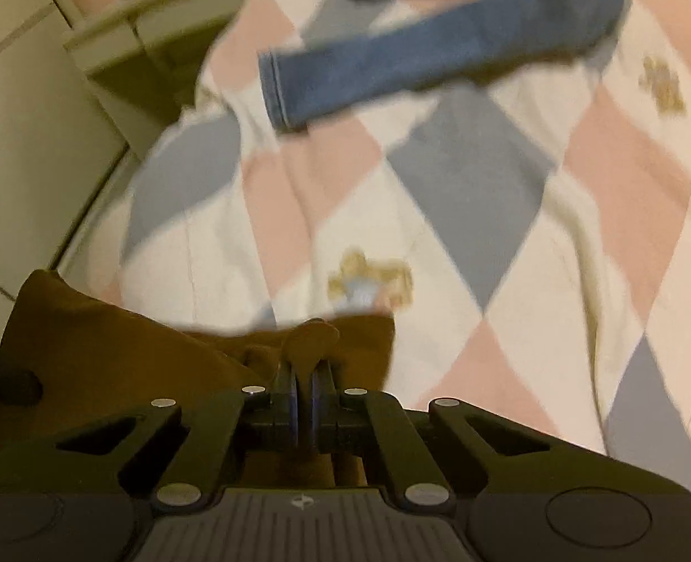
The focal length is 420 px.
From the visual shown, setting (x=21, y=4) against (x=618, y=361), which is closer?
(x=618, y=361)

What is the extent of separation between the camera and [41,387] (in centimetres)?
18.3

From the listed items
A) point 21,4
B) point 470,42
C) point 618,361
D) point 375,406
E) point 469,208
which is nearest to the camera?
point 375,406

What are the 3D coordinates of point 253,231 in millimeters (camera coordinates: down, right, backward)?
(-35, -66, -294)

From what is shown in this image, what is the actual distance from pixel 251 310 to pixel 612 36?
1.367 ft

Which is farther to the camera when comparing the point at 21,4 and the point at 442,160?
the point at 21,4

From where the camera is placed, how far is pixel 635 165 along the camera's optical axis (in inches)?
9.75

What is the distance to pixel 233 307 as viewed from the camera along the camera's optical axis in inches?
10.33

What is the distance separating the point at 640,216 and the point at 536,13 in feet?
0.609

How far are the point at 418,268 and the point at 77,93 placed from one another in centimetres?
141.6

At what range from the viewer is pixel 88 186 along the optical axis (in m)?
1.208

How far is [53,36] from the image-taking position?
3.119 feet

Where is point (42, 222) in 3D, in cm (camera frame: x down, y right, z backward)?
(-18.2, -93.0, -103.1)

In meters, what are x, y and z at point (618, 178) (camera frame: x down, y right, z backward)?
(-0.072, 0.197, -0.245)

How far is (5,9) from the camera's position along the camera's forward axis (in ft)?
2.437

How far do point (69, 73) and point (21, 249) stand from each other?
620mm

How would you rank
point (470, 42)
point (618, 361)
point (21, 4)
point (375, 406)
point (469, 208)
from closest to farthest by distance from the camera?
1. point (375, 406)
2. point (618, 361)
3. point (469, 208)
4. point (470, 42)
5. point (21, 4)

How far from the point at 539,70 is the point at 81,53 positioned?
1.153 meters

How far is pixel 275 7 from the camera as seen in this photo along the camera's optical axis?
463mm

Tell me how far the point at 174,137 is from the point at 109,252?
0.487 feet

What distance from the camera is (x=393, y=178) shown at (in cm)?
28.2

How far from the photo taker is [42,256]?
104.5 cm
